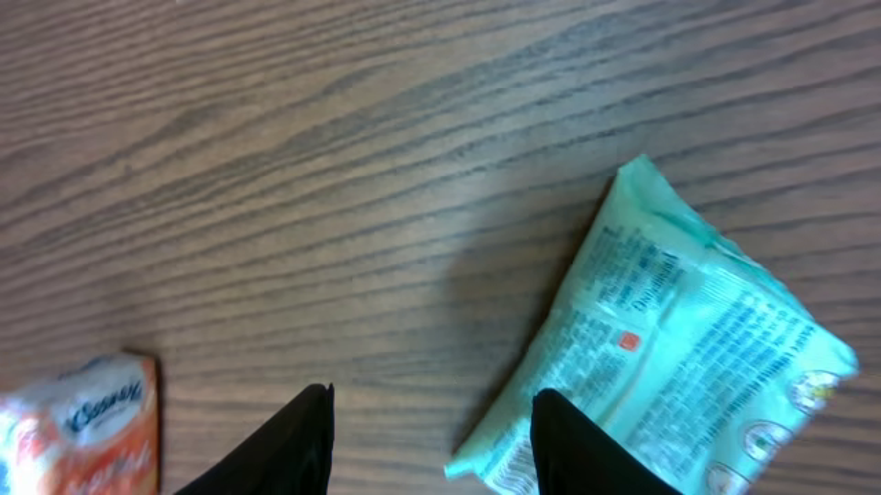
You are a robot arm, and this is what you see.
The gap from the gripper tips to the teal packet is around 7.3 centimeters.
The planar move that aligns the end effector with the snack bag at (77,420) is 13.7 centimeters to the left and 6.0 centimeters down.
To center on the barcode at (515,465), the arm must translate right.
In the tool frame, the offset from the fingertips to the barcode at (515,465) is 2.7 centimeters to the right, 6.0 centimeters down and 3.5 centimeters forward.
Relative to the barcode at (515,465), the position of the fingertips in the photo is higher.
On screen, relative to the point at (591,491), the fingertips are higher.
